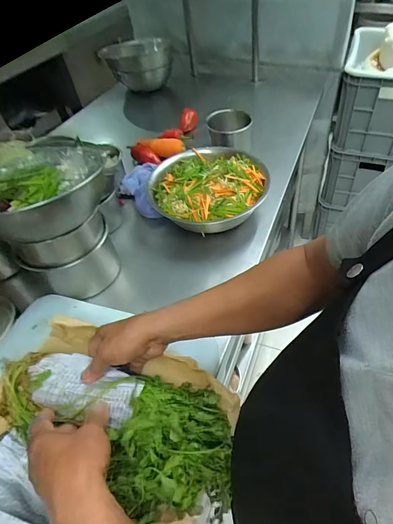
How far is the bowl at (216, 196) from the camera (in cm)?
69.8
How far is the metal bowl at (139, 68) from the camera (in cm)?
108.1
